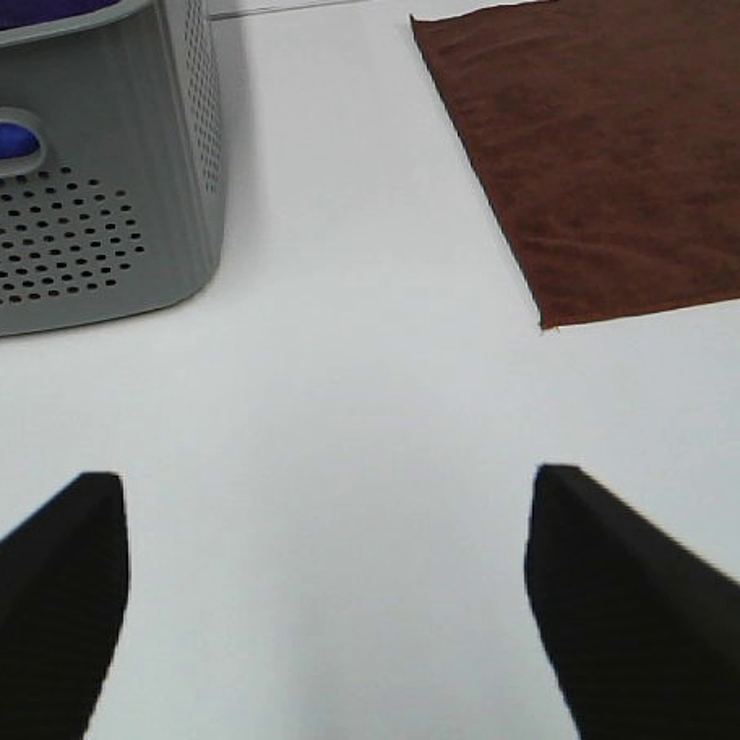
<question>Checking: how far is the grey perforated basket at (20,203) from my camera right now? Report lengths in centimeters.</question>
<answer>The depth is 38.6 cm.</answer>
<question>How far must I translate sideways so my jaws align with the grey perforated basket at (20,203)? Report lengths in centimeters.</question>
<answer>For the grey perforated basket at (20,203): 14.1 cm to the left.</answer>
